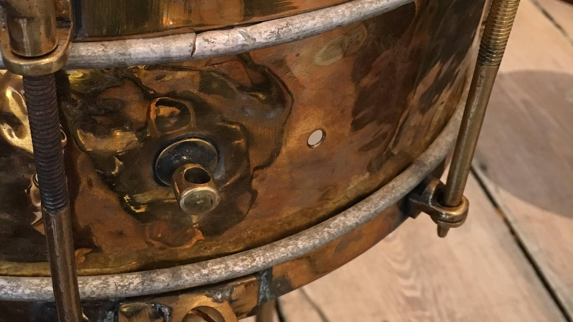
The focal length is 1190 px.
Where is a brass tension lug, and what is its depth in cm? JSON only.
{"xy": [39, 63], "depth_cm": 36.5}
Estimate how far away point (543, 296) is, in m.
0.886
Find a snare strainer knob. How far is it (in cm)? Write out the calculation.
Pixel: (190, 174)
Opposite edges: (179, 139), (204, 213)
Apparent size = √((204 - 179)² + (213 - 139)²) = 78 px
True size ≈ 2.8 cm
Distance from the camera = focal length × true size / apparent size = 1190 × 2.8 / 78 = 42.7 cm
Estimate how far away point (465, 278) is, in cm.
90.6
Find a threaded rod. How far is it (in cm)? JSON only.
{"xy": [486, 73], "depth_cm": 47.8}
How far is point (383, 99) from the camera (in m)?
0.460
